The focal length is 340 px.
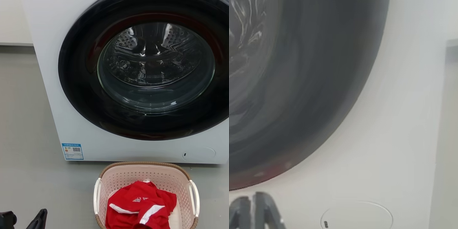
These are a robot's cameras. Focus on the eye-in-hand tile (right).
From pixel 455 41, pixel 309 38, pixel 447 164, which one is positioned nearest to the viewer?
pixel 309 38

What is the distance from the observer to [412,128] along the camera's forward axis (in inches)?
18.04

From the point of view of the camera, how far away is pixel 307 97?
373 mm

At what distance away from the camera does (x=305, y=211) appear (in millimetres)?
555

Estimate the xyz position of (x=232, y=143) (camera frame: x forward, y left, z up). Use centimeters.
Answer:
(43.4, 14.4, -3.6)

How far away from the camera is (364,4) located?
31.7 cm

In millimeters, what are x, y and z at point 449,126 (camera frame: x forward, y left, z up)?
(829, -223, -32)

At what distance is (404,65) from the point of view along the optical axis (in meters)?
0.401

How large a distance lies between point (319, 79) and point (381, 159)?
0.582 feet

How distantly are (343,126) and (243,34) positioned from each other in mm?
167

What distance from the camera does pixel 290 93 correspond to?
380mm

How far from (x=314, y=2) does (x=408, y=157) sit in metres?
0.257

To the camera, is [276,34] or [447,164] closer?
[276,34]

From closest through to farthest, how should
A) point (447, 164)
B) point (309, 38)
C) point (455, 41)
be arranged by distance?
point (309, 38) → point (447, 164) → point (455, 41)

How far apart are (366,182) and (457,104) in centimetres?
44.8

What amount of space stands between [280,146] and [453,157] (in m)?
0.449

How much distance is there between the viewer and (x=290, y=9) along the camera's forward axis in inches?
13.07

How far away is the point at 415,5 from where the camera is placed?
36.3cm

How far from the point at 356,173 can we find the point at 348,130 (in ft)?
0.284

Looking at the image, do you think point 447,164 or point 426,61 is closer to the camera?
point 426,61

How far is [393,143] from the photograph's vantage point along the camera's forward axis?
1.552 feet

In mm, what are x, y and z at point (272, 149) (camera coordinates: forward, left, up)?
(422, 87, -42)
